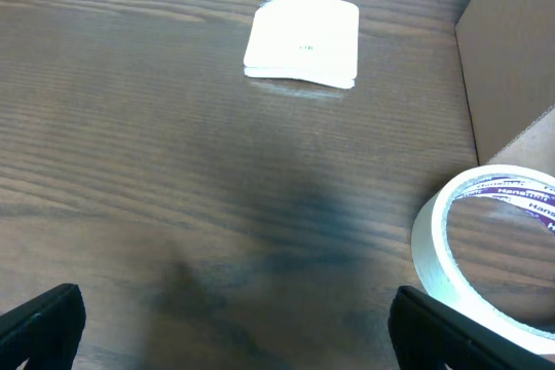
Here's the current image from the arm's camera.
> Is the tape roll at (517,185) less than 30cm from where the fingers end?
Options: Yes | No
Yes
